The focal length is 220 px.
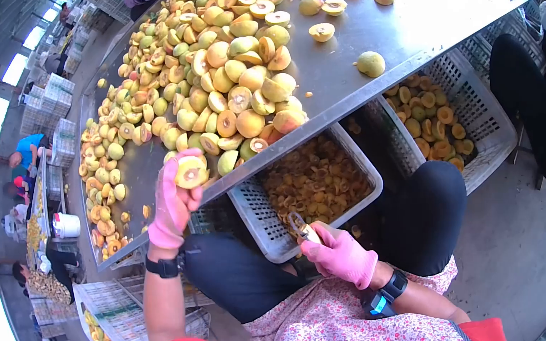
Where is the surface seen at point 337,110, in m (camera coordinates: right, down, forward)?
(0.114, -0.107, 0.373)

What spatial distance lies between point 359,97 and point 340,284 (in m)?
0.352

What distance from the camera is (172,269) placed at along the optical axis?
327 millimetres

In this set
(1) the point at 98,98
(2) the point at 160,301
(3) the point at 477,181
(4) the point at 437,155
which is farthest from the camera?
(1) the point at 98,98

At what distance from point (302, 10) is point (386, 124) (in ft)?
1.427

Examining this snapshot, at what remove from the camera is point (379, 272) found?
0.296 meters

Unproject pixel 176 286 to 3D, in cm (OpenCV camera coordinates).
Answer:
(-17.2, 20.8, 33.0)

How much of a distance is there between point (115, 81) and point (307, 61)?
962mm

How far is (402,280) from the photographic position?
0.284 metres

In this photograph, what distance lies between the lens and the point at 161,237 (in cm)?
31.4

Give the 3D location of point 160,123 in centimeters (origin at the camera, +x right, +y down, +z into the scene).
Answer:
(-33.2, -13.4, 57.9)

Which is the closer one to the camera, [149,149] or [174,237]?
[174,237]

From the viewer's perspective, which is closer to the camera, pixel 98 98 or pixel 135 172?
pixel 135 172

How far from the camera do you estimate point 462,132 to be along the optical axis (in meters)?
0.582

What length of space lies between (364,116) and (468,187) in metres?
0.445

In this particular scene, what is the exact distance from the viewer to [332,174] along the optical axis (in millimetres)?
702

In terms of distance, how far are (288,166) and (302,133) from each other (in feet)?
1.449

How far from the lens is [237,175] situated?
0.433m

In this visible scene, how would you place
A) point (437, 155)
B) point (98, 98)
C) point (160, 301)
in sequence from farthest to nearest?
point (98, 98) > point (437, 155) > point (160, 301)

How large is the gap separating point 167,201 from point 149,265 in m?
0.126

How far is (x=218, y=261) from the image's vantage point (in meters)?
0.454

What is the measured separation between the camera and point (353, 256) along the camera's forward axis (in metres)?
0.313

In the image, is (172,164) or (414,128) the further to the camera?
(414,128)
